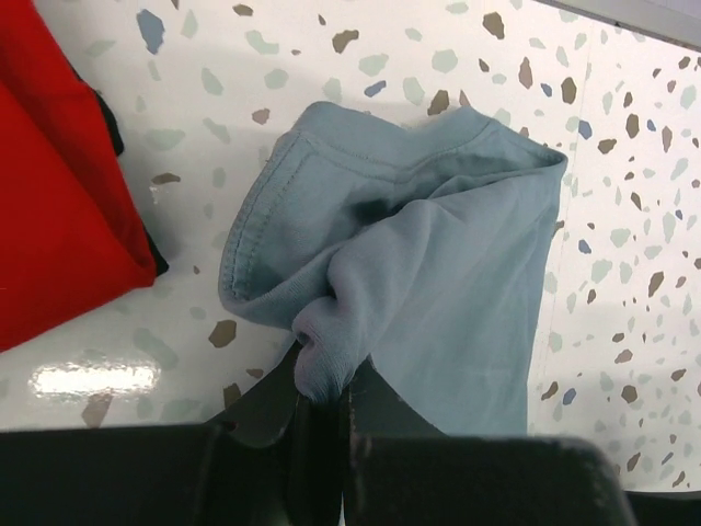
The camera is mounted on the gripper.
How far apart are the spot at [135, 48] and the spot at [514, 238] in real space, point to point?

~9.9 in

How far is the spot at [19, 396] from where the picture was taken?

~9.0 in

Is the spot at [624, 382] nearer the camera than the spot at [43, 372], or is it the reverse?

the spot at [43, 372]

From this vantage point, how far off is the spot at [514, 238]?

~11.3 in

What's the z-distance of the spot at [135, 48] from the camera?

~8.9 in

